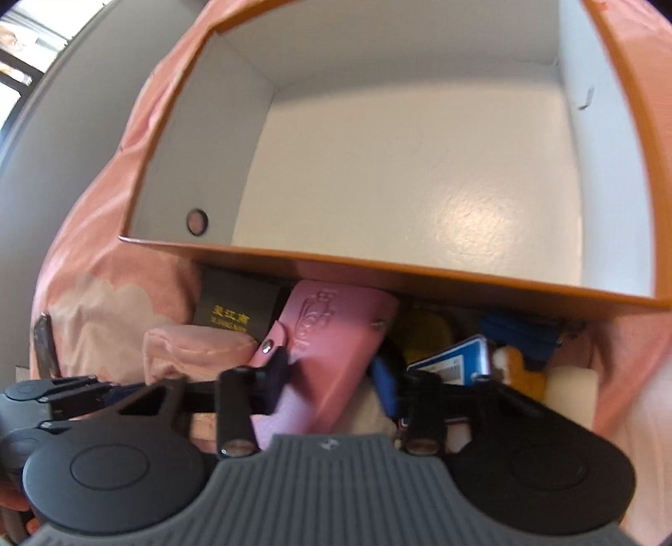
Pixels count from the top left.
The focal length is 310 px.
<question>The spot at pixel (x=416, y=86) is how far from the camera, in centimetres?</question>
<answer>21 centimetres</answer>
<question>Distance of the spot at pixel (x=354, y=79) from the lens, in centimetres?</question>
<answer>24 centimetres</answer>
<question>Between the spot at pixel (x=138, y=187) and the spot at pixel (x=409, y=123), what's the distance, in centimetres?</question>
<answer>20 centimetres</answer>
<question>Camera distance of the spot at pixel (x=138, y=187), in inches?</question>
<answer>7 inches</answer>
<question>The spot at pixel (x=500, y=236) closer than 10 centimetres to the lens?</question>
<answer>No</answer>
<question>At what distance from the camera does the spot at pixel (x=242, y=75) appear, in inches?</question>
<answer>9 inches</answer>
